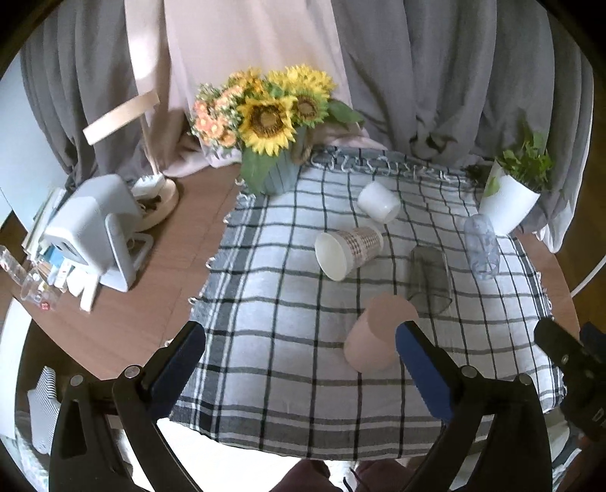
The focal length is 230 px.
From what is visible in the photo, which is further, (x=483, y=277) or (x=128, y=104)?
(x=483, y=277)

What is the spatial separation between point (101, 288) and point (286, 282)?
40.6cm

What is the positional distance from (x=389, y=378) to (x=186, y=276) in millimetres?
363

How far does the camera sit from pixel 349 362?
0.280 meters

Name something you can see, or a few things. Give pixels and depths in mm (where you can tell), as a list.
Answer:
- patterned paper cup (349,250): 313 mm
- pink cup (375,333): 201 mm
- clear bluish glass (481,246)
- white cup (379,201): 399 mm
- smoky glass (430,280)
- blue pot (282,175): 453 mm

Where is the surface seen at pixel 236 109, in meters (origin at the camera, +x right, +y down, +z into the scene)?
(-0.091, -0.210, 0.276)

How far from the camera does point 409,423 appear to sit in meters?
0.218

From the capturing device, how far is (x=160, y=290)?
14.22 inches

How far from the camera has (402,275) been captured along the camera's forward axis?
14.10 inches

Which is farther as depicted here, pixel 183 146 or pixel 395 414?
pixel 183 146

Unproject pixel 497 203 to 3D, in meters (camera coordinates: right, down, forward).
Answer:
(0.444, -0.119, 0.374)

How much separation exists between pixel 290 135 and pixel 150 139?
435 mm

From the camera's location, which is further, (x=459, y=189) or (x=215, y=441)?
(x=459, y=189)

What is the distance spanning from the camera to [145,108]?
0.975 feet

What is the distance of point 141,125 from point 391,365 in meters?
0.724

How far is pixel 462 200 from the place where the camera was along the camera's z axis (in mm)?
482

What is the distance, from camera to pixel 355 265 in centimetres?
32.7

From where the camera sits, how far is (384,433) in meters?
0.215
